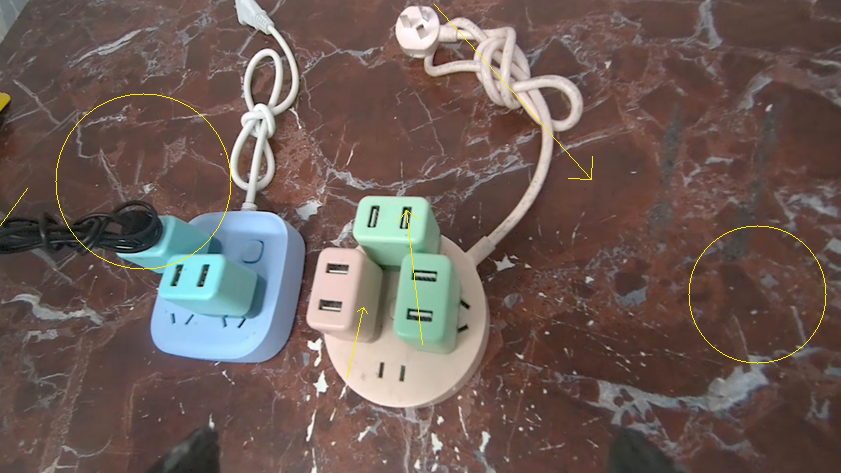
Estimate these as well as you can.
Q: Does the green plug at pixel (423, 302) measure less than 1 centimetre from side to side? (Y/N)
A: N.
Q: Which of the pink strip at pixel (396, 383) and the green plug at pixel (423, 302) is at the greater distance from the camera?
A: The pink strip.
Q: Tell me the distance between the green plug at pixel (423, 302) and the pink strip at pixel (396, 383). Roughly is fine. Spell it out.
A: Six centimetres.
